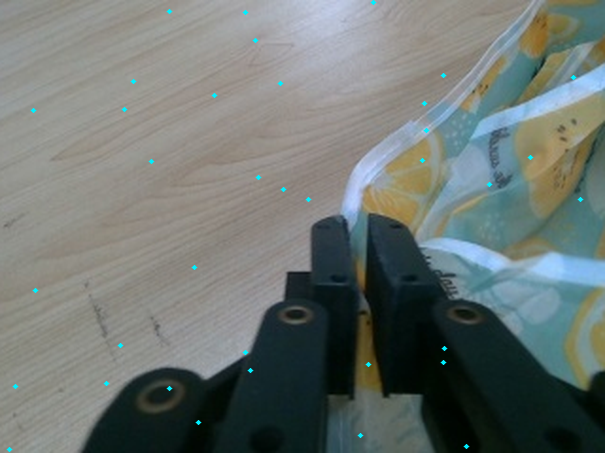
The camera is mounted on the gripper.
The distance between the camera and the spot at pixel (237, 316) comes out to 7.3 inches.
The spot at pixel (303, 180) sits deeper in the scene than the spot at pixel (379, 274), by 5.0 inches.
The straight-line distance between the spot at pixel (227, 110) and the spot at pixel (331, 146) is 2.6 inches.
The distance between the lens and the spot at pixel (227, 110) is 9.4 inches.
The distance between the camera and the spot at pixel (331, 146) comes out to 8.8 inches.
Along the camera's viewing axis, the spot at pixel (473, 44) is 9.9 inches out.
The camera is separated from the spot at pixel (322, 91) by 9.5 inches.
